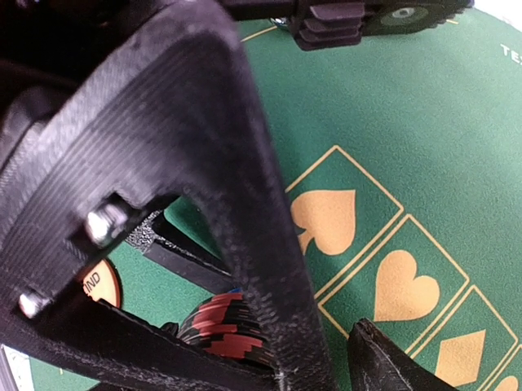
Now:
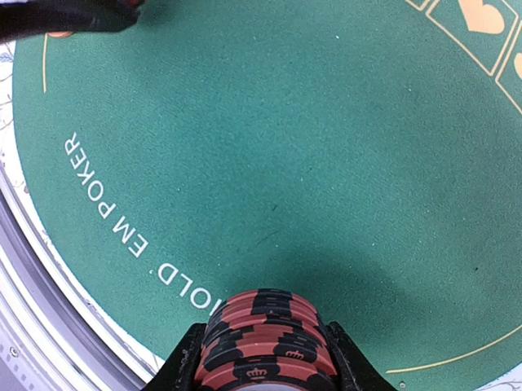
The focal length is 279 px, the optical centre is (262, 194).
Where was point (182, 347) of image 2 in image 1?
on the gripper
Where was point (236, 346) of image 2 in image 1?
on the gripper
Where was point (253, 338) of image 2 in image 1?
on the gripper
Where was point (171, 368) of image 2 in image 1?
on the gripper
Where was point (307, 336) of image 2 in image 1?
on the gripper
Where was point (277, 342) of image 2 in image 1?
on the gripper
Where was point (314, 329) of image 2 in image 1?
on the gripper
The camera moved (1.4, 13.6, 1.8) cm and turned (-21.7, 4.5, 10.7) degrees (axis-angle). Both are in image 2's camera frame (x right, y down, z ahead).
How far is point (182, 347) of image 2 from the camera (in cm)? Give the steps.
Match in image 1: it moves with the camera, so can't triangulate
Depth by eye ≈ 7.2 cm
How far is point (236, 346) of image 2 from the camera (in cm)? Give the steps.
Match in image 1: it moves with the camera, so can't triangulate
Depth by eye ≈ 5.9 cm
